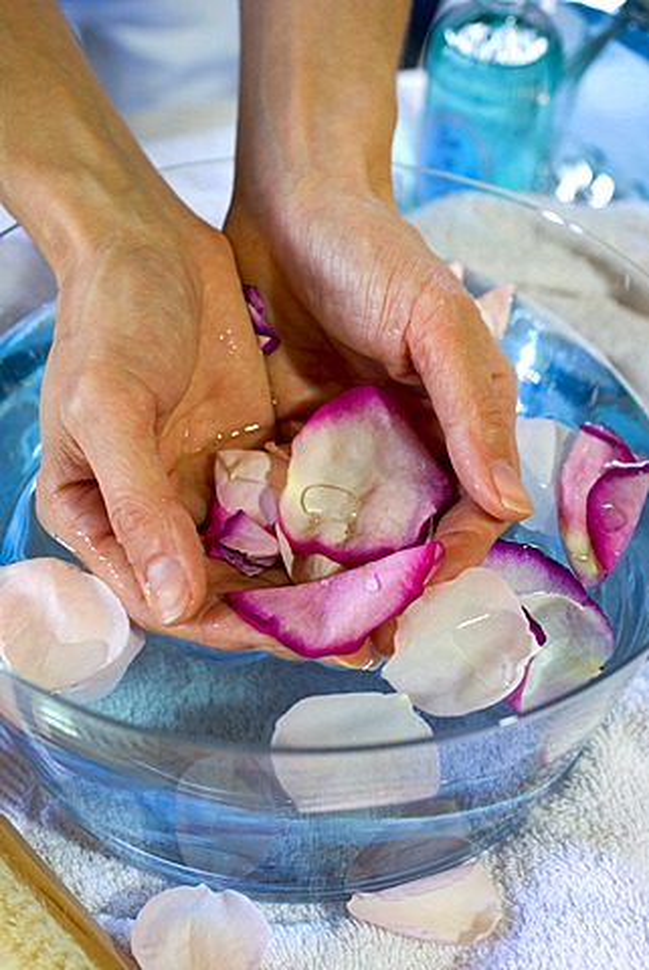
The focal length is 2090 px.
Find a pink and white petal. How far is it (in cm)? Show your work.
Position in the image: (338, 603)
Endpoints: (253, 627), (439, 564)
Apparent size = √((439 − 253)² + (627 − 564)²) = 196 px
True size ≈ 6.5 cm
Depth = focal length × true size / apparent size = 2090 × 6.5 / 196 = 69.3 cm
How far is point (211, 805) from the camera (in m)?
0.64
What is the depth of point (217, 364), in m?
0.80
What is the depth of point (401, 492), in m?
0.74
